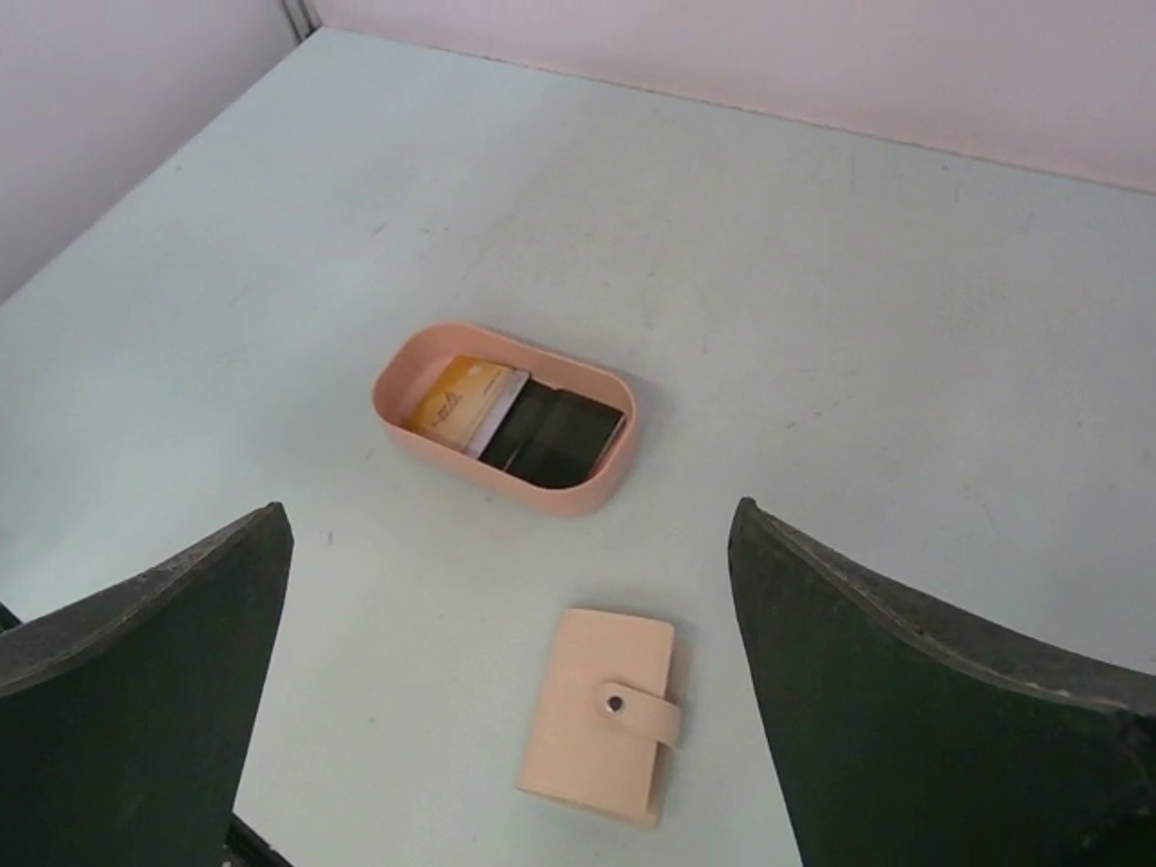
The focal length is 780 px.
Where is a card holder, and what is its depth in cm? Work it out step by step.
Location: (607, 714)
Edge pixels: (586, 808), (634, 617)
Apparent size = sqrt((634 - 586)**2 + (808 - 617)**2) = 197 px
Actual size ~ 10.5 cm
Distance from the camera = focal length * actual size / apparent size = 780 * 10.5 / 197 = 41.6 cm
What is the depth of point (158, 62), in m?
0.877
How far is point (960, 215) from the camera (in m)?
0.601
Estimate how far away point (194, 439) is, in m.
0.628
